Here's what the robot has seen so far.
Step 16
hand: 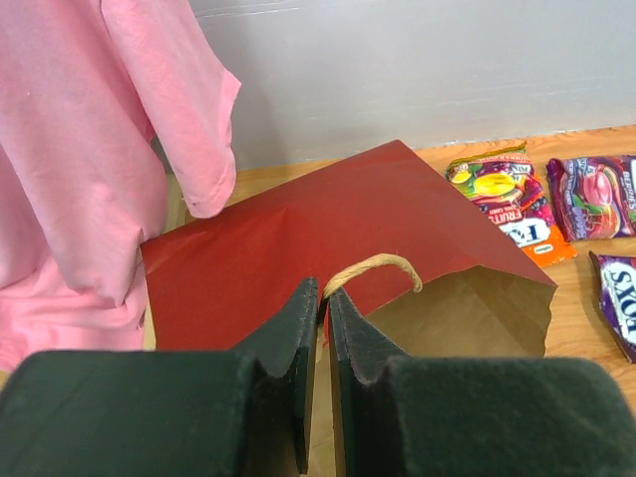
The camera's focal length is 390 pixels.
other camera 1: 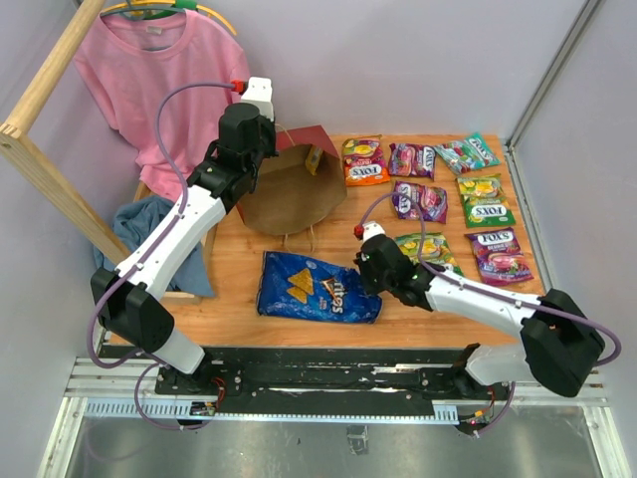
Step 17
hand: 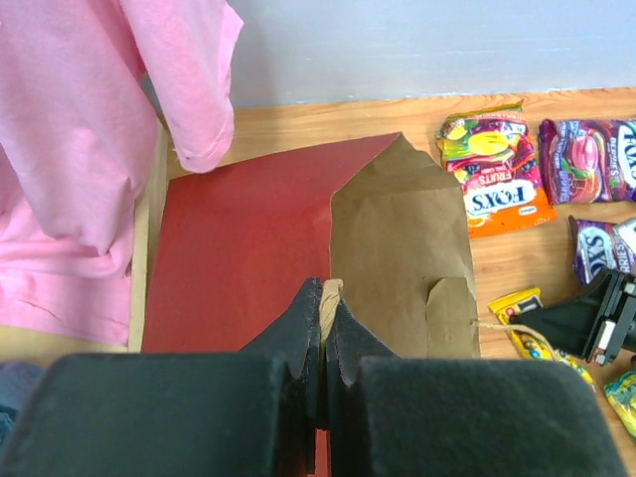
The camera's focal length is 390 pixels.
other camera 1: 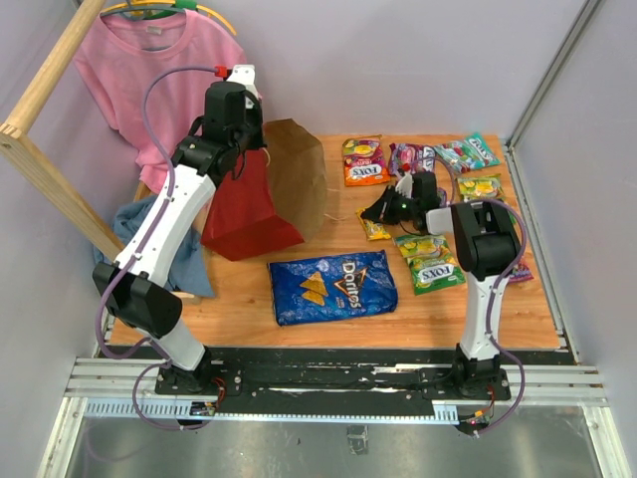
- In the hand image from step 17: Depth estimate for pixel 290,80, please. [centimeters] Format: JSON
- {"answer_cm": 50.5}
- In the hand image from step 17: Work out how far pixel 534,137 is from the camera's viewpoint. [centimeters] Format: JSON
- {"answer_cm": 55.5}
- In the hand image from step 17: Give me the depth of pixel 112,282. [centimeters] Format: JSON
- {"answer_cm": 45.0}
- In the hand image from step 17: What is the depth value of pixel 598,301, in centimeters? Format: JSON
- {"answer_cm": 40.5}
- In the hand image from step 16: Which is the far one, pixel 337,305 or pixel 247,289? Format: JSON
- {"answer": "pixel 247,289"}
